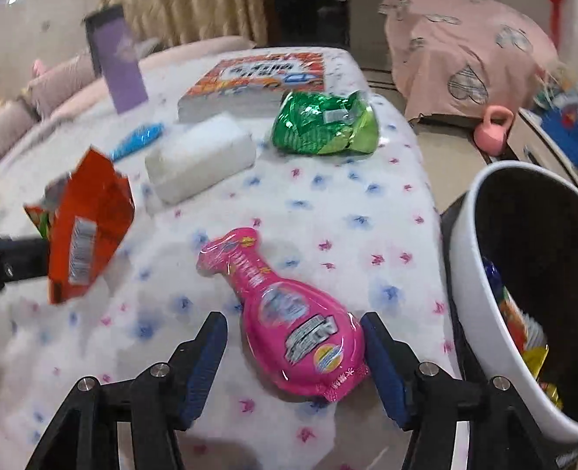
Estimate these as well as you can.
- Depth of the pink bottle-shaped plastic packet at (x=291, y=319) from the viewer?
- About 10.5 centimeters
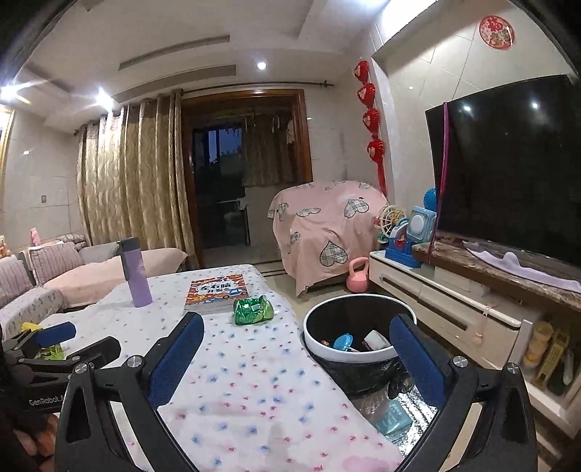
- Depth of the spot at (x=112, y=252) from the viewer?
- About 181.8 centimeters
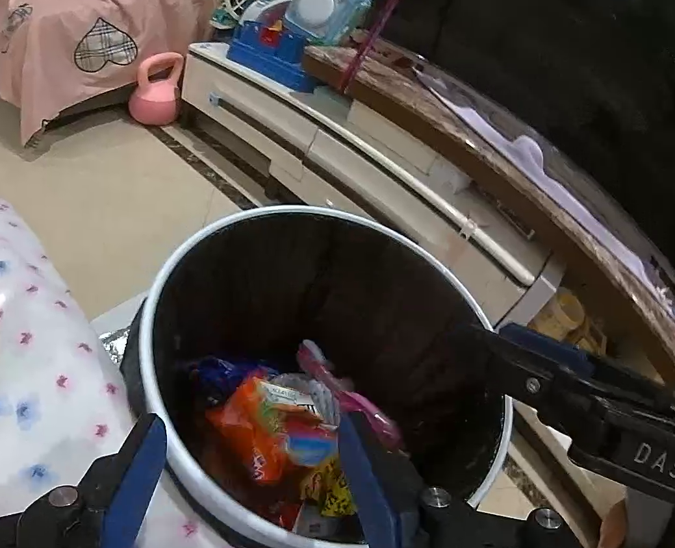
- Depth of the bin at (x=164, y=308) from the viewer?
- About 17.5 centimeters
